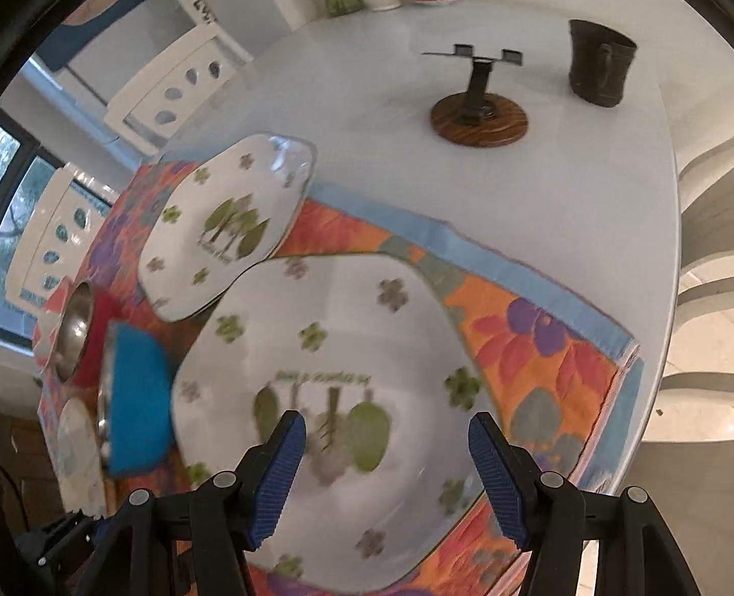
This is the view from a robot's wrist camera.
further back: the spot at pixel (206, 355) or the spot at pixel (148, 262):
The spot at pixel (148, 262).
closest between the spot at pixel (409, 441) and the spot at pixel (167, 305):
The spot at pixel (409, 441).
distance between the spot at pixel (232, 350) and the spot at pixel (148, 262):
168 millimetres.
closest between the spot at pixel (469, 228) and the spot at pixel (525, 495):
The spot at pixel (525, 495).
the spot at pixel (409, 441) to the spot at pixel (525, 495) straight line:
108 millimetres.
